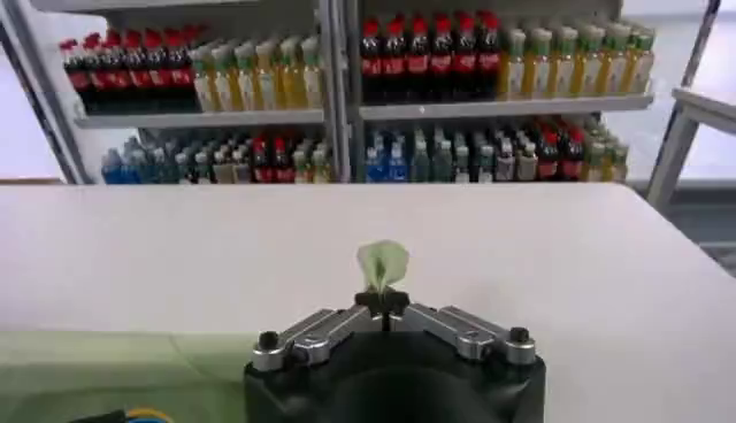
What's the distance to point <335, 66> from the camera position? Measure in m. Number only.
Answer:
1.061
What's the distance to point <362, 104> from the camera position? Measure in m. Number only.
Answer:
1.209
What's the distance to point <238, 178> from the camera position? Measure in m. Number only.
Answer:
1.357
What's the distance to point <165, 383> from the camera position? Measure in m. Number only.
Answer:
0.279
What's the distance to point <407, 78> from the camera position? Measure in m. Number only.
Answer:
1.186
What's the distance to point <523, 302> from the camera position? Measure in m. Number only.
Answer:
0.336
